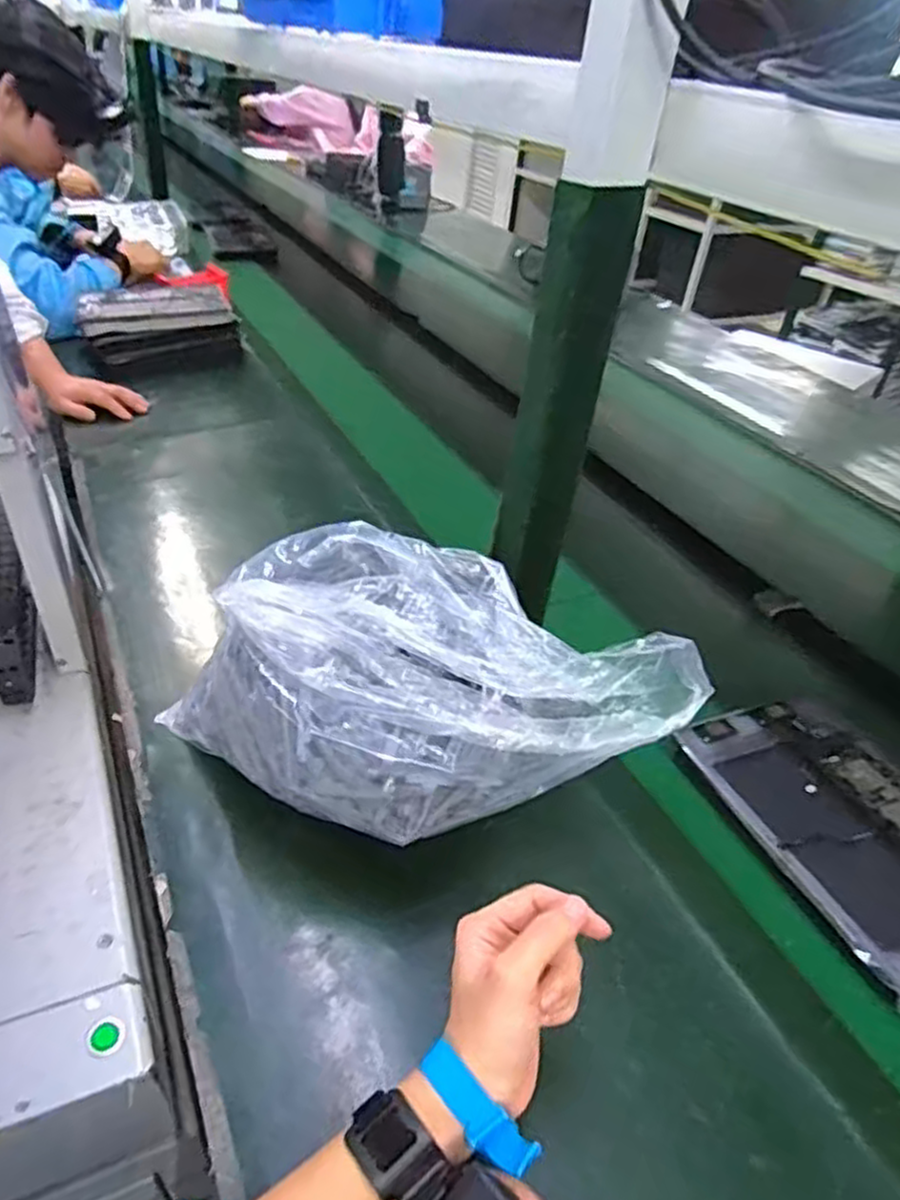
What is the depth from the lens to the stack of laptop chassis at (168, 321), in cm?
135.4
